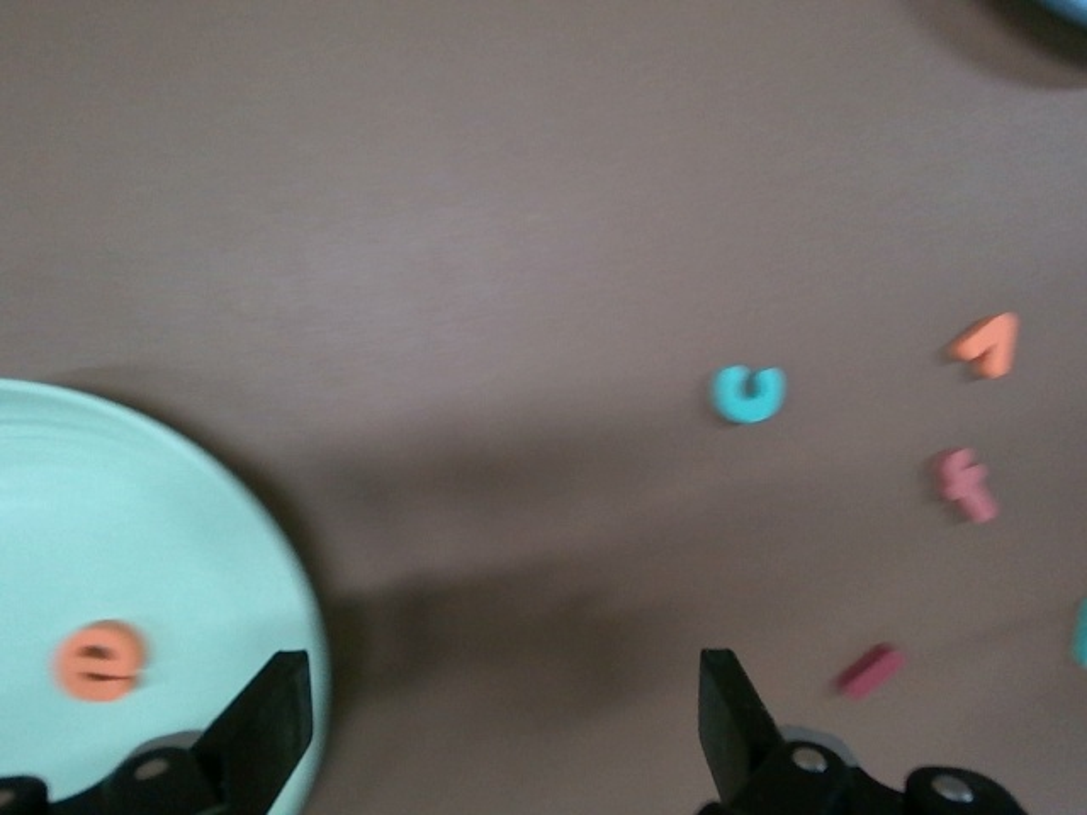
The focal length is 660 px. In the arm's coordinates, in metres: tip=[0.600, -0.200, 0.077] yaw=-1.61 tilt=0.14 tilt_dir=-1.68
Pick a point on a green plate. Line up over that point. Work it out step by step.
Green plate: at (126, 525)
Spot straight below the gripper: (489, 559)
Offset right in the image ≈ -0.122 m
Offset up in the image ≈ 0.022 m
Image right, in the arm's axes = (cos(yaw), sin(yaw)) = (cos(-1.61), sin(-1.61)) = (-0.039, -0.999)
Image up, in the arm's axes = (-sin(yaw), cos(yaw)) = (0.999, -0.039)
Move = offset right · image right + offset up · image up = -0.122 · (-0.039, -0.999) + 0.022 · (0.999, -0.039) = (0.027, 0.121) m
Target = tip + move = (0.600, -0.200) + (0.027, 0.121) = (0.627, -0.079) m
Distance to move = √(0.027² + 0.121²) = 0.124 m
Already lined up (within 0.02 m)? 0.124 ≥ 0.02, so no
